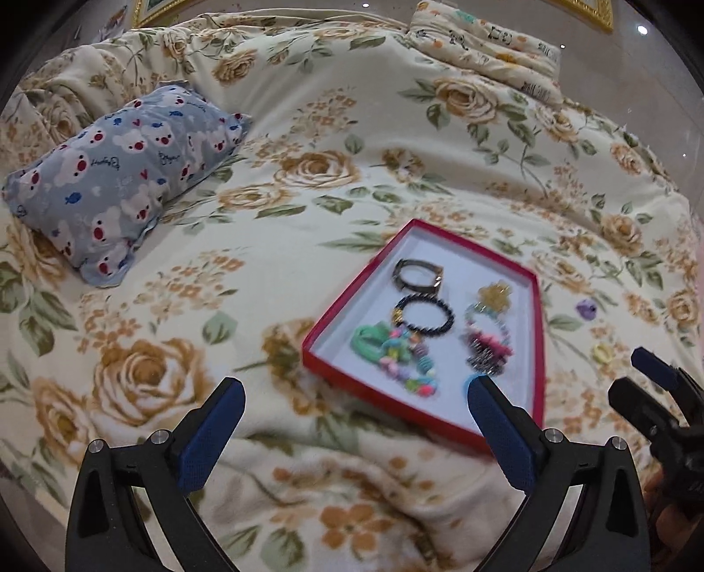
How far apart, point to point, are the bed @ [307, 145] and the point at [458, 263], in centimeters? 42.6 centimeters.
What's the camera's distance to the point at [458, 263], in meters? 0.372 meters.
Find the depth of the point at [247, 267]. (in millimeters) 333 millimeters.
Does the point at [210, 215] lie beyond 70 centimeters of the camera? No.
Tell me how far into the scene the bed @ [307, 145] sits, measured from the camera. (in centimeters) 53.5 centimeters.
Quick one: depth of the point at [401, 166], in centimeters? 55.3 centimeters.
